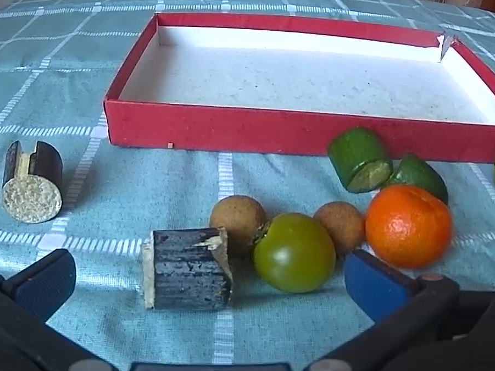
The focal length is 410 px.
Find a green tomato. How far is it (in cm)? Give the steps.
Position in the image: (294, 252)
Opposite edges: (280, 290), (310, 217)
Span in pixels = sqrt((310 - 280)^2 + (290 - 217)^2) = 79 px
Real span: about 3.4 cm
Distance = focal length * real span / span in pixels = 410 * 3.4 / 79 = 17.6 cm
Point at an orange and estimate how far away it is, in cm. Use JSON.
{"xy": [407, 225], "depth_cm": 16.8}
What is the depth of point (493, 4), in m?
1.02
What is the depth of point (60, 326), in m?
0.16
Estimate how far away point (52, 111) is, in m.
0.31
